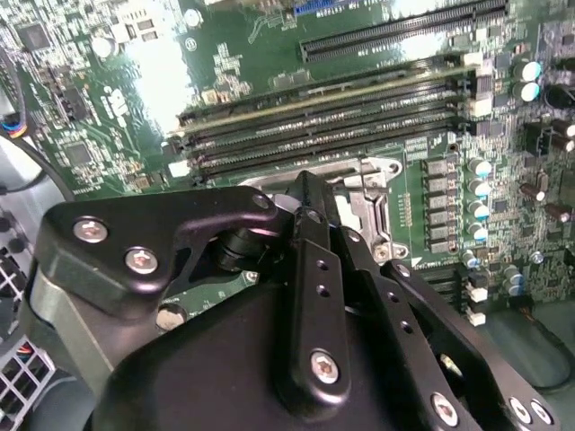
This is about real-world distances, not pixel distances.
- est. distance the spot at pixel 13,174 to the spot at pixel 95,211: 19.2 cm
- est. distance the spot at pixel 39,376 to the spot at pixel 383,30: 30.4 cm
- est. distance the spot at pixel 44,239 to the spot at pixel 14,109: 16.6 cm
